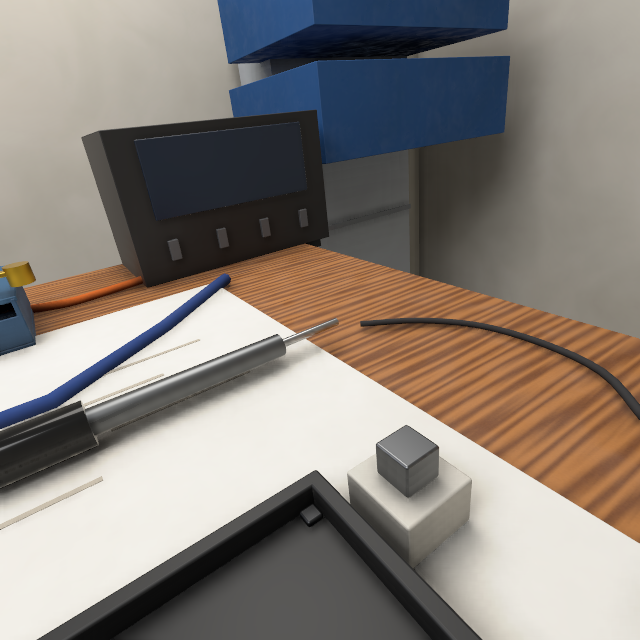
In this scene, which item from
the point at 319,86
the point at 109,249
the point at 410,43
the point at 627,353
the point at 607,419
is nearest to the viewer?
the point at 607,419

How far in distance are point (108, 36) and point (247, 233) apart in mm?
893

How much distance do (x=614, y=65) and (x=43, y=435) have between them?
5.874ft

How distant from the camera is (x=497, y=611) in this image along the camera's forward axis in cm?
21.7

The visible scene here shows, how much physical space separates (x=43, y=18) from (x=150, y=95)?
31.1 centimetres

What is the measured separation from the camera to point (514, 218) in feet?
5.815

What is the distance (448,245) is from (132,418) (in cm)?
198.1

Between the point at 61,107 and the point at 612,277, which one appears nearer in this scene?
the point at 61,107

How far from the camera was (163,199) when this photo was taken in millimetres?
760

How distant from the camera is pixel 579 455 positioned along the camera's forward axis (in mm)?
314

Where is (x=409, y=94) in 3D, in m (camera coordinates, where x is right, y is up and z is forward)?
(0.241, 0.607, 1.102)

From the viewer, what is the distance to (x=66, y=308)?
74.1 centimetres

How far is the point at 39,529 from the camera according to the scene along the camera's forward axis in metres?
0.297

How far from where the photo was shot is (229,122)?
0.790m

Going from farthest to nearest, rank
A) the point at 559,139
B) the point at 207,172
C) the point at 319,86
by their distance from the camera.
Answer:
1. the point at 559,139
2. the point at 319,86
3. the point at 207,172

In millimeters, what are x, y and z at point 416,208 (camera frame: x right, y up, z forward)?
(514, 594, 2184)

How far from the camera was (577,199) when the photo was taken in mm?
1543

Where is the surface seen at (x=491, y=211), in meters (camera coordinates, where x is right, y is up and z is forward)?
(0.774, 0.490, 1.851)

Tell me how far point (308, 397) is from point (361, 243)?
4.513ft

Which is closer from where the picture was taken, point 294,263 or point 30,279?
point 30,279

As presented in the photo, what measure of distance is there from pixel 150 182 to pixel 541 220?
5.065ft

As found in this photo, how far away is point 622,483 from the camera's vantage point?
0.944ft

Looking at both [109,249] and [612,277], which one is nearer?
[109,249]
